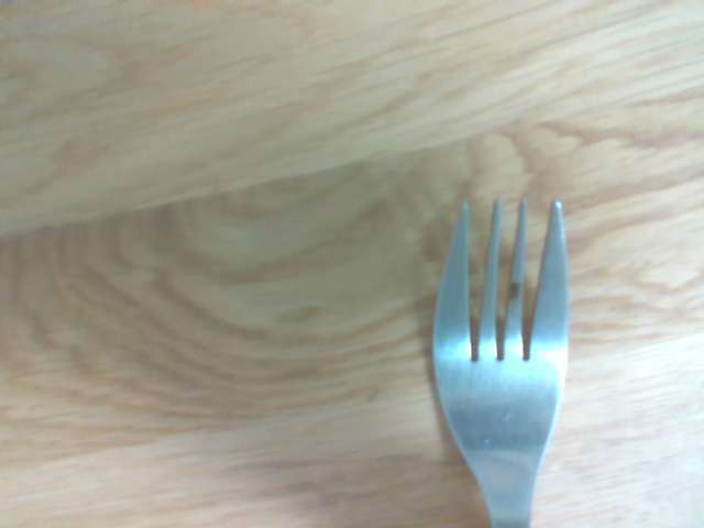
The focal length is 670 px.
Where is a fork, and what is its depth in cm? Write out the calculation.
Pixel: (502, 391)
Edges: (435, 364), (565, 364)
Size in pixels = 565 - 435 = 130 px
True size: about 2.7 cm
Distance = focal length * true size / size in pixels = 670 * 2.7 / 130 = 13.9 cm
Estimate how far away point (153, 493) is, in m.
0.149
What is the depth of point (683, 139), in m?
0.142
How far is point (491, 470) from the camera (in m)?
0.139
